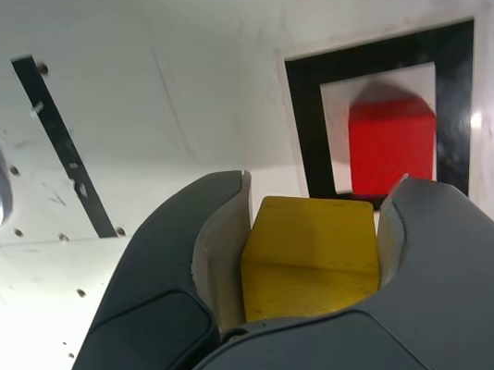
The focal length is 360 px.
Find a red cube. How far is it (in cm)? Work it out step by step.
Location: (390, 132)
Endpoints: (349, 149), (434, 144)
Apparent span = sqrt((434 - 349)^2 + (149 - 144)^2) = 85 px
Real span: about 4.0 cm
Depth = focal length * real span / apparent span = 360 * 4.0 / 85 = 16.9 cm
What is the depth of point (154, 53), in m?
0.227
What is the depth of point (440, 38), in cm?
18.6
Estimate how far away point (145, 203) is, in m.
0.287
